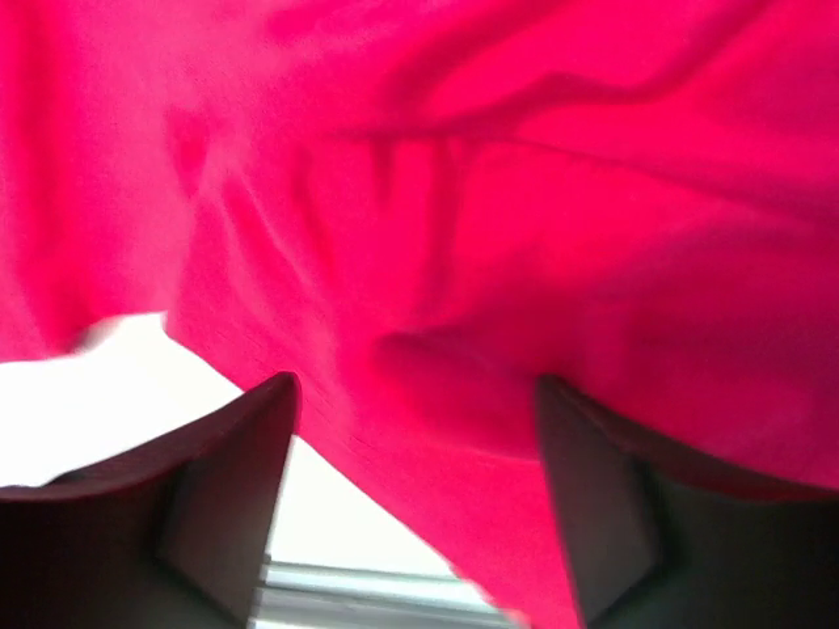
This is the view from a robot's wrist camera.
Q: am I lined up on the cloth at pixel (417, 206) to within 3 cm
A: Nope.
